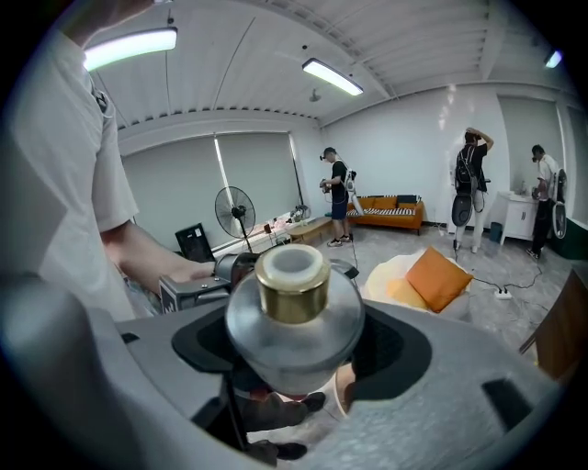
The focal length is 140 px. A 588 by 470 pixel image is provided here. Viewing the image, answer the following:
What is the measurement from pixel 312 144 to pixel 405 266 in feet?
11.896

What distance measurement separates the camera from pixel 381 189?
9.902ft

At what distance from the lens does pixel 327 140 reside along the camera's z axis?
3588mm

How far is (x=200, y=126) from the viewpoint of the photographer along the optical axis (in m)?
1.903

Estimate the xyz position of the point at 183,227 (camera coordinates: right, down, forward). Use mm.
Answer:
(-2077, -92, 2170)

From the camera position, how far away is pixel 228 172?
2.518m

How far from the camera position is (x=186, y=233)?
168.5 cm

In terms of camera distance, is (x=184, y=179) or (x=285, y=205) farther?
(x=285, y=205)

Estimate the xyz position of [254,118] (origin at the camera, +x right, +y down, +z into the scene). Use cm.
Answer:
(-85.5, -235.3, 234.8)

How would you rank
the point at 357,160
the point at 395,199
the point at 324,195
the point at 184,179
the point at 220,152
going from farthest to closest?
the point at 324,195, the point at 357,160, the point at 395,199, the point at 220,152, the point at 184,179

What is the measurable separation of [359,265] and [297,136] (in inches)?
129.51

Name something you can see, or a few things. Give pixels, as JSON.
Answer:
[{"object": "gold collar", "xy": [291, 291]}]

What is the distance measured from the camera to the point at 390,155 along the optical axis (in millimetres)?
2540

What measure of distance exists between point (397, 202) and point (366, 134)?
70.46 inches

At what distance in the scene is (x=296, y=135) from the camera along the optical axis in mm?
3088

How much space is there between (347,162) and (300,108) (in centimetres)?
180.7

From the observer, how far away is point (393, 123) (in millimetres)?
2146

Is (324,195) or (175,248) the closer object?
(175,248)
